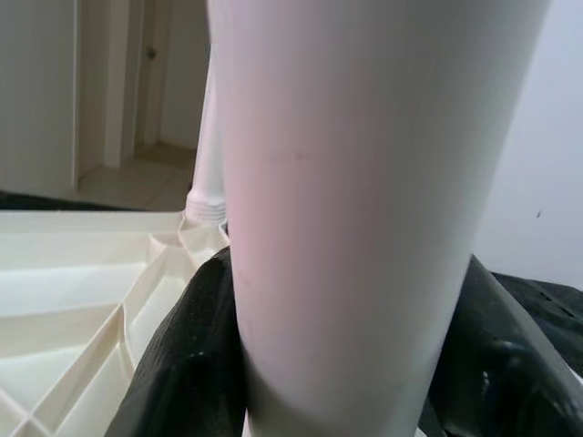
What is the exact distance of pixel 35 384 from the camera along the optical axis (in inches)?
9.58

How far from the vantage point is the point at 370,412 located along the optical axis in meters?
0.058

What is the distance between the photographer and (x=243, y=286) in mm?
56

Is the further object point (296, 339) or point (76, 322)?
point (76, 322)

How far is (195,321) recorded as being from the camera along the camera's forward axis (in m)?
0.060

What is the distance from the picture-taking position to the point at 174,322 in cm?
6.1

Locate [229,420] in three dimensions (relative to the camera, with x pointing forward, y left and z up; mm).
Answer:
(60, 10, -33)

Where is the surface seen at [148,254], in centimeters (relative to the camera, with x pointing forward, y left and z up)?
(39.6, 15.4, -4.3)

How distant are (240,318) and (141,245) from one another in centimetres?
36.3

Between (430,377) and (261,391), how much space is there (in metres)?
0.028

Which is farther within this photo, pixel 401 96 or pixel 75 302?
pixel 75 302

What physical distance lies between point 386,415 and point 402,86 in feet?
0.165

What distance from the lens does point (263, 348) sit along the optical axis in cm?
5.7

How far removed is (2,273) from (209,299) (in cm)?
34.9

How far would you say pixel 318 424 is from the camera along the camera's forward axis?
59 millimetres

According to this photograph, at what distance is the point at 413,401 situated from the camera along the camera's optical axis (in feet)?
0.200

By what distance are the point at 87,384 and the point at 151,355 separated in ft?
0.842

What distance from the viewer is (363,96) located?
0.157ft

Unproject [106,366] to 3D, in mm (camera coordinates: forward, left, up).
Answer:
(277, 140, -115)

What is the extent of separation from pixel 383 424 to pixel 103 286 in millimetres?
341

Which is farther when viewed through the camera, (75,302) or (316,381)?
(75,302)
